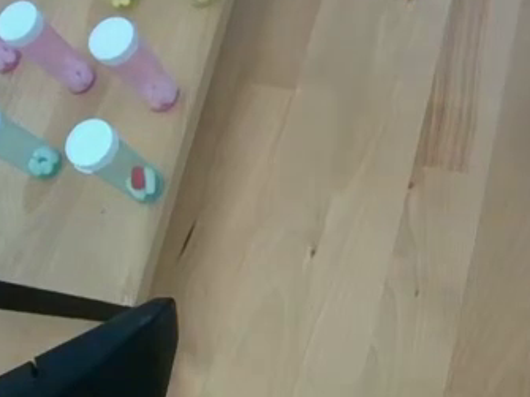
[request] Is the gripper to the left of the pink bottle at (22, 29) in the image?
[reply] no
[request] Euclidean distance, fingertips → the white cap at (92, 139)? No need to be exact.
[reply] Estimated at 20 centimetres.
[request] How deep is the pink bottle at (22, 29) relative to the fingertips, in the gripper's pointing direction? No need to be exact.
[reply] 22 centimetres in the pointing direction.
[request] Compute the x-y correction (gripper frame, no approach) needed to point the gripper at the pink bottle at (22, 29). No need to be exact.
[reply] Go 17 centimetres left and 7 centimetres up.
